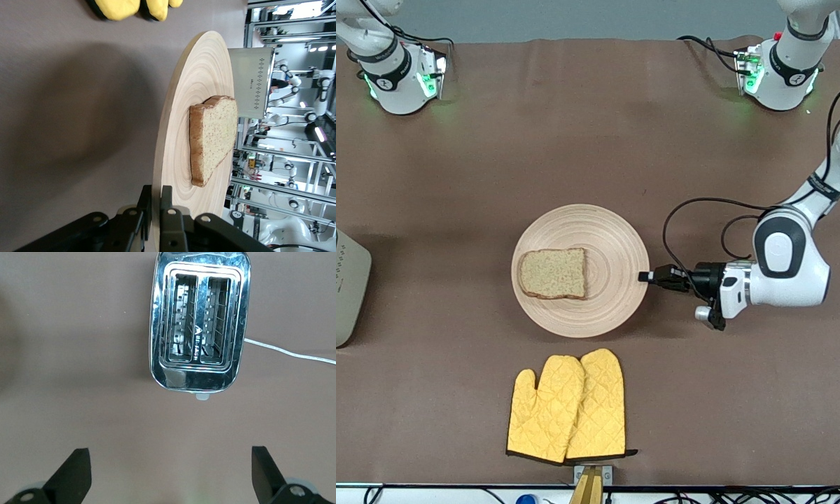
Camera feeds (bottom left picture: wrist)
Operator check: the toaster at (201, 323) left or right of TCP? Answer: right
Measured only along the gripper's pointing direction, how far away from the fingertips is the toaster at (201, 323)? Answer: 0.283 meters
